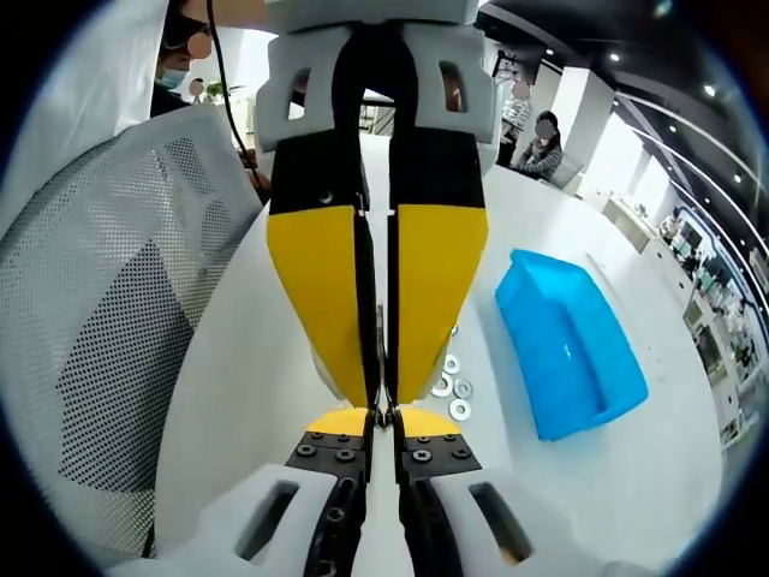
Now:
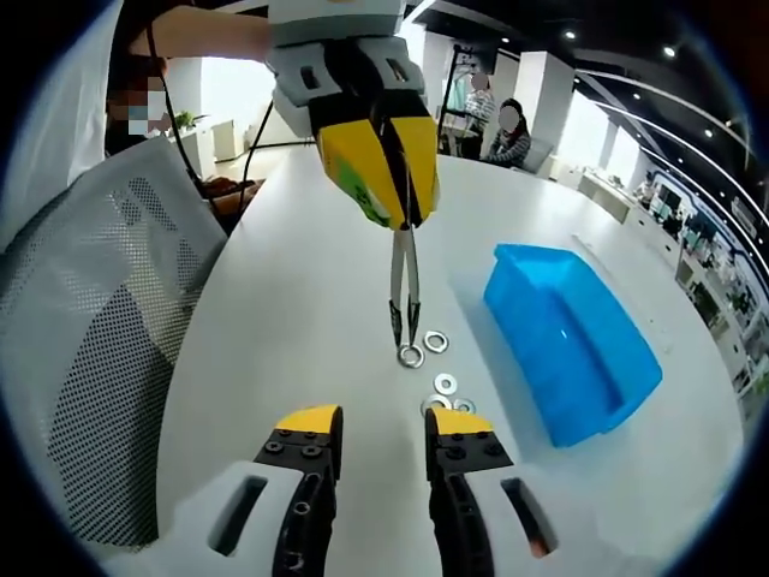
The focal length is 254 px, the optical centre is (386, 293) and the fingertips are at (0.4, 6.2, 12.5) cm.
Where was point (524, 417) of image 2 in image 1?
[516, 407]
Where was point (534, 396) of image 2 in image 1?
[527, 389]
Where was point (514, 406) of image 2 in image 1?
[509, 396]
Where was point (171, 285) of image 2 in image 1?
[198, 248]
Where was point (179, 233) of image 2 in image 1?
[217, 196]
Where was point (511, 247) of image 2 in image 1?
[526, 253]
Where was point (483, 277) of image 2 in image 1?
[497, 277]
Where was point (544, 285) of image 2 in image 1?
[553, 295]
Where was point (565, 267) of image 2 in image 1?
[573, 281]
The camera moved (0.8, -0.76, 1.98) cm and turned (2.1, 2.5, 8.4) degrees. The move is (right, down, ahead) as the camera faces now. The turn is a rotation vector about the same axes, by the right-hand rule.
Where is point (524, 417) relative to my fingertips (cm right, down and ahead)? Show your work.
In image 1: (516, 407)
Lens distortion: too large to triangulate
Depth by eye ~ 14.0 cm
Right of the camera ~ 9.5 cm
Down from the camera ~ 8.5 cm
From the fingertips = (right, down, depth) - fingertips = (9.5, 8.5, 14.0) - (0.4, 6.2, 12.5) = (9.1, 2.3, 1.5) cm
Between the fingers? no
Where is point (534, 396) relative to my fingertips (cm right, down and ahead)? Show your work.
In image 1: (527, 389)
Lens distortion: too large to triangulate
Depth by eye ~ 15.2 cm
Right of the camera ~ 10.8 cm
Down from the camera ~ 7.5 cm
From the fingertips = (right, down, depth) - fingertips = (10.8, 7.5, 15.2) - (0.4, 6.2, 12.5) = (10.4, 1.3, 2.7) cm
Between the fingers? no
